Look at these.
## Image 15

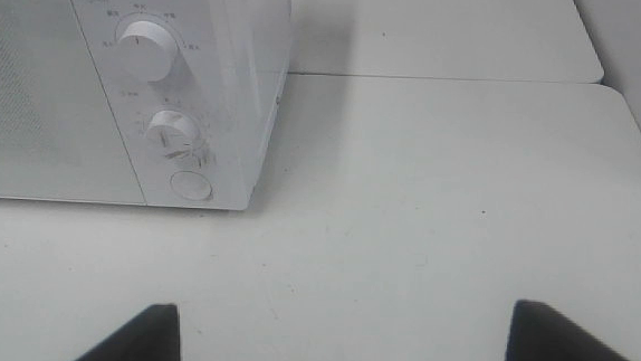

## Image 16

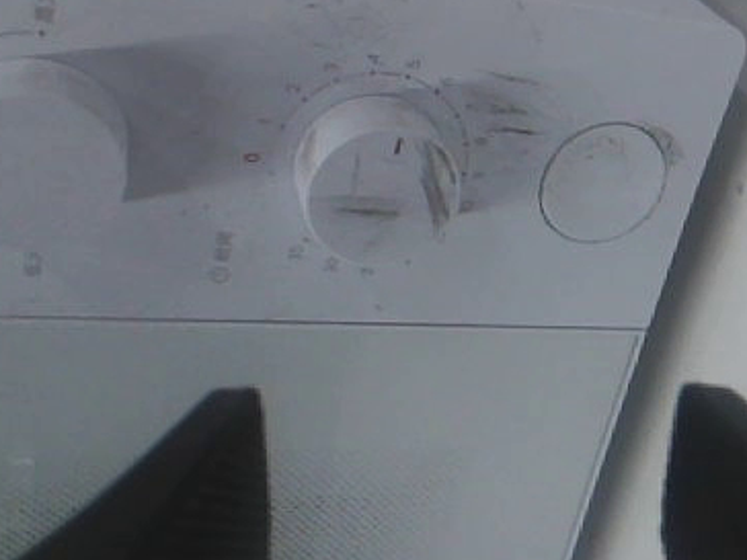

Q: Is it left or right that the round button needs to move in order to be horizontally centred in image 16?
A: Left.
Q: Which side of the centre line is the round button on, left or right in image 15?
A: Left.
